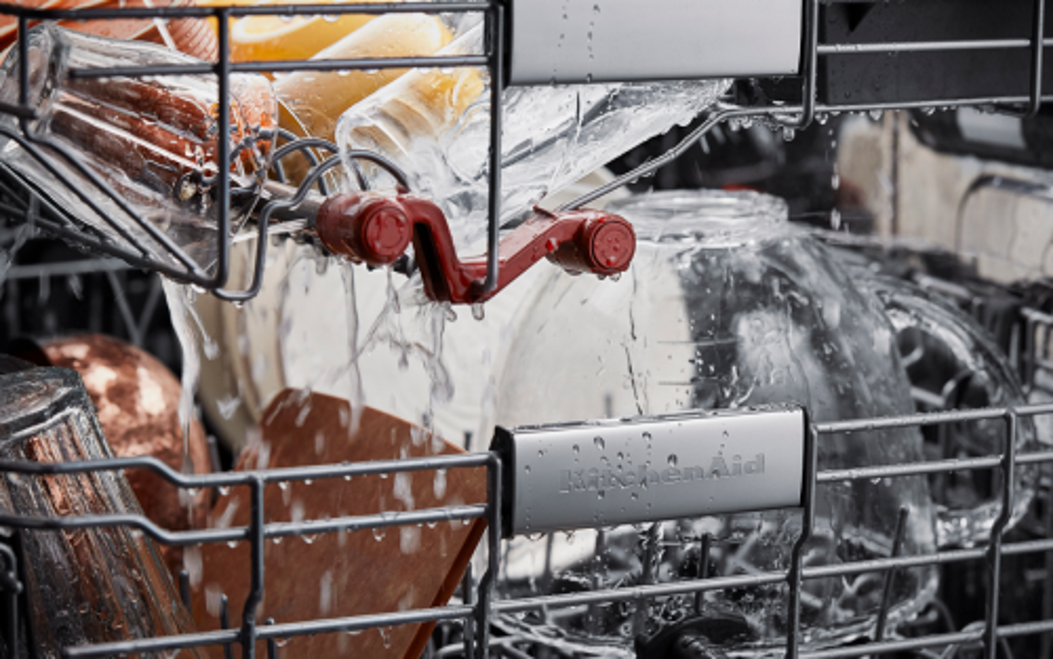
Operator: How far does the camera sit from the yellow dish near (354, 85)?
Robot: 78.3 centimeters
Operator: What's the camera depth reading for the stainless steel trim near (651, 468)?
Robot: 71.6 centimeters
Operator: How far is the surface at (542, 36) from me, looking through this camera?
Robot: 68.2 centimeters
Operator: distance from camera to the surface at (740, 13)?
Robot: 71.2 centimeters
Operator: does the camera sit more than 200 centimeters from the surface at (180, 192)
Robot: no
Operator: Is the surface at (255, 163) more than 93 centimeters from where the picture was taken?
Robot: no
